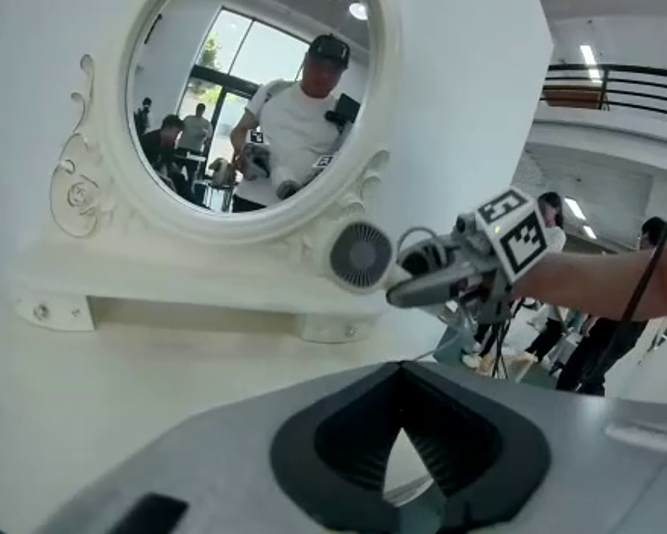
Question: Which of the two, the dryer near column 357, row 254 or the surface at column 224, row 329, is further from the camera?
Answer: The surface at column 224, row 329.

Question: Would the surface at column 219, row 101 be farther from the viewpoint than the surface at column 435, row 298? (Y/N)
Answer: Y.

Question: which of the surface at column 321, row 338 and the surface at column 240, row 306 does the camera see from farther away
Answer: The surface at column 321, row 338.

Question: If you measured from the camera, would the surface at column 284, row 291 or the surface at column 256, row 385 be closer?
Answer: The surface at column 256, row 385.

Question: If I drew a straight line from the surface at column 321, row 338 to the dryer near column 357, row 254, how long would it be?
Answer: 331 mm.

